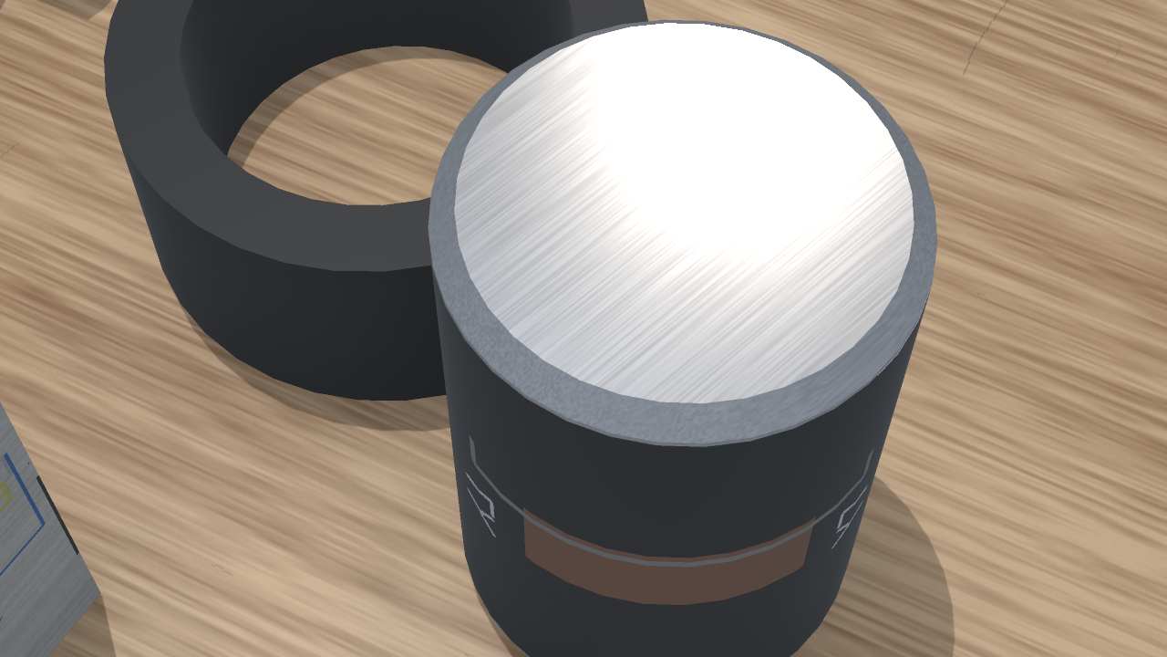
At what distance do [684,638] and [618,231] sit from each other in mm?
82

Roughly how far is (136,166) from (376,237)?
48 millimetres

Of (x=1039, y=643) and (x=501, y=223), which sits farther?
(x=1039, y=643)

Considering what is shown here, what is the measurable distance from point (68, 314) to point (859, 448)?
0.183 m

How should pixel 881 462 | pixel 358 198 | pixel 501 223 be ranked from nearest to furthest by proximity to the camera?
pixel 501 223 < pixel 881 462 < pixel 358 198

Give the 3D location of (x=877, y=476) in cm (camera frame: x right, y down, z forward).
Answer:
(5.7, 2.9, 37.9)

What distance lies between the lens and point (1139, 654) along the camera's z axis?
0.361m

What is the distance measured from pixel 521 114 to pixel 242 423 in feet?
0.408

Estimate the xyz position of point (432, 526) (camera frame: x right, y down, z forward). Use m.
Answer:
(-0.029, 0.038, 0.373)

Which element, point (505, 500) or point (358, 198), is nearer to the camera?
point (505, 500)

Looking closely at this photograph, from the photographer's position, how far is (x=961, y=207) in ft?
1.351

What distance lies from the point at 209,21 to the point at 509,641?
13.7cm

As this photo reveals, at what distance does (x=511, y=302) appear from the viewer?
0.270m

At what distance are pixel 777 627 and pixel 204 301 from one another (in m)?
0.130

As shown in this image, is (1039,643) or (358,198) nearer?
(1039,643)

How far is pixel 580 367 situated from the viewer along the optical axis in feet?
0.869

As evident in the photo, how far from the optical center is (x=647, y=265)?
0.896ft

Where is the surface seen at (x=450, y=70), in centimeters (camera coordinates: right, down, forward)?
(-2.9, -5.7, 43.0)

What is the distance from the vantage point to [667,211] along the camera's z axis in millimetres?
278

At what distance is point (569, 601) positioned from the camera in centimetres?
32.0

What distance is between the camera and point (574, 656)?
0.340 m

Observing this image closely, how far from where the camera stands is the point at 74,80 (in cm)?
42.8

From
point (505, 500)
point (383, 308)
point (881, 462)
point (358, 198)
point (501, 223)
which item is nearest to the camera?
point (501, 223)
